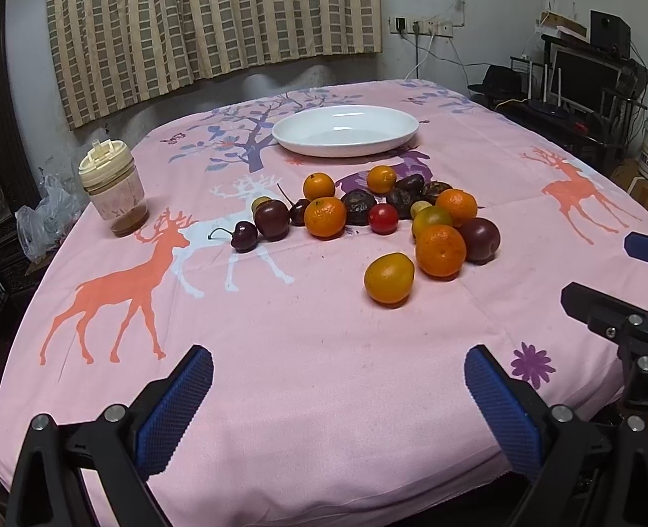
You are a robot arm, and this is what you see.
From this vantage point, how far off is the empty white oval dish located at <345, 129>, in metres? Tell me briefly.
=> Approximately 0.550 meters.
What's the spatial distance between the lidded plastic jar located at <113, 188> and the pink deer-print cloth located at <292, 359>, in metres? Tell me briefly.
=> Straight line: 0.318 meters.
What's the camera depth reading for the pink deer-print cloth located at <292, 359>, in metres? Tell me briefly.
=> 0.208 meters, roughly.
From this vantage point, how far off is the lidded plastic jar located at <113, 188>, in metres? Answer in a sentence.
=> The depth is 0.321 meters.
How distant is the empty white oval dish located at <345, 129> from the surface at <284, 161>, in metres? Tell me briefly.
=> Just about 0.168 meters.
